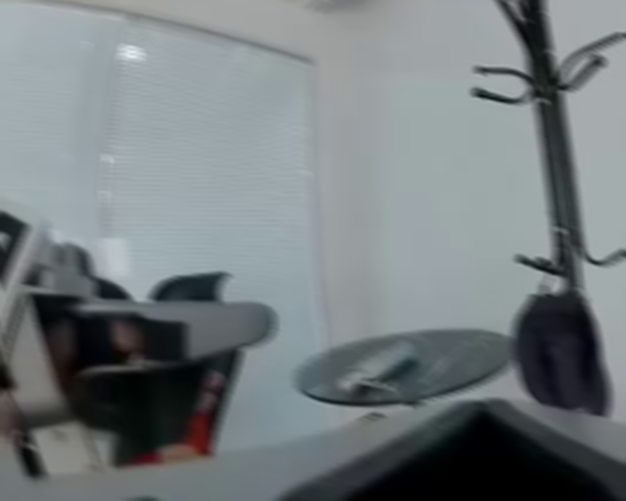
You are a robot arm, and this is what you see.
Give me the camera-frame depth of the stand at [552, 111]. 0.49 m.
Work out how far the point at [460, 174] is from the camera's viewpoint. 1.47 m.
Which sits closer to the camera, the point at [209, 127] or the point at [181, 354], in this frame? The point at [181, 354].
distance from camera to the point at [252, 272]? 2.03 m.
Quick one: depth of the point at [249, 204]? 2.05 m.
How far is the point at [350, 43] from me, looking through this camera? 2.30 m.
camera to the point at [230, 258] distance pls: 1.99 m.
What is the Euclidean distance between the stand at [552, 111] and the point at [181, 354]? 0.64 m.
